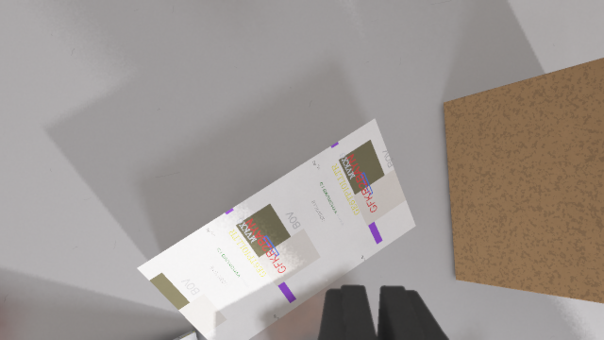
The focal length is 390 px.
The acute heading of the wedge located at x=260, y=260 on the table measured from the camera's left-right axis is 33 degrees.
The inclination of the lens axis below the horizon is 83 degrees.
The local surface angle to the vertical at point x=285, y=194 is 58 degrees.
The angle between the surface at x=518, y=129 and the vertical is 28 degrees.
